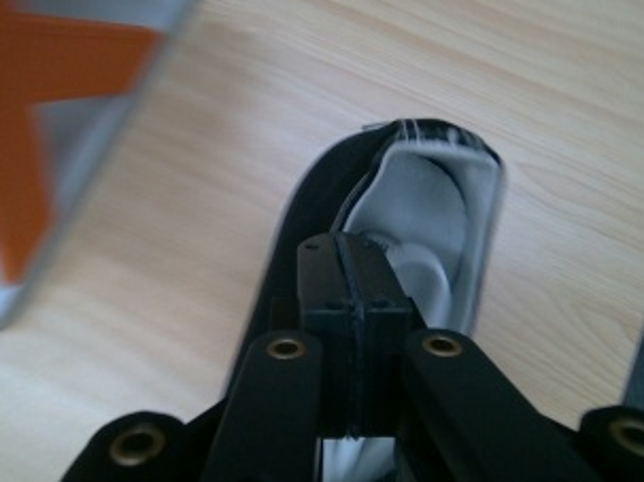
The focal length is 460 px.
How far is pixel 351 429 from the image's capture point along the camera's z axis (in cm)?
8.3

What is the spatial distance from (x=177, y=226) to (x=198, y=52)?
0.318ft

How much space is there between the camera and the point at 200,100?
0.238m

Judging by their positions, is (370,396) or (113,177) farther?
(113,177)

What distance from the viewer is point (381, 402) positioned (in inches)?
3.25

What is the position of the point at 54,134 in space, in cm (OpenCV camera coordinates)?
(-13.8, -5.5, 22.9)

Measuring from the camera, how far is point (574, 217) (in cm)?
23.3

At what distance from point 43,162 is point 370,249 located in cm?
15.7

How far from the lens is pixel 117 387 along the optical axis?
0.207m

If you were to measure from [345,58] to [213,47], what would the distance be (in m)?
0.071

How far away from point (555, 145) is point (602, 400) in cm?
12.4

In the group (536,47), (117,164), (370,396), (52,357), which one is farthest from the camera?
(536,47)

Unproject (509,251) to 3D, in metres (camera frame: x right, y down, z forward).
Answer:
(0.090, 0.005, 0.228)

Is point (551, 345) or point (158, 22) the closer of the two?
point (551, 345)

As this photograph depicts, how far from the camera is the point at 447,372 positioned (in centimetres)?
6.9

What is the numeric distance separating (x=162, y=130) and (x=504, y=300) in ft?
0.622

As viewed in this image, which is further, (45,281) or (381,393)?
(45,281)

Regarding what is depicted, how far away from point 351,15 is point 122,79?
0.126 m

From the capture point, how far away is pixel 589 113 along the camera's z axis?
24.4cm

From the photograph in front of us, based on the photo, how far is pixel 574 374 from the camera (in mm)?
217

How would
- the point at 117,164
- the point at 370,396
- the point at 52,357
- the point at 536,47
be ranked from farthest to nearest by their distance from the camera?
the point at 536,47 → the point at 117,164 → the point at 52,357 → the point at 370,396

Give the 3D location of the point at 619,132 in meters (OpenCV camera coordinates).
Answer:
(0.151, -0.055, 0.243)

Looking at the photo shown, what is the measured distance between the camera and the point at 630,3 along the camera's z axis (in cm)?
25.8
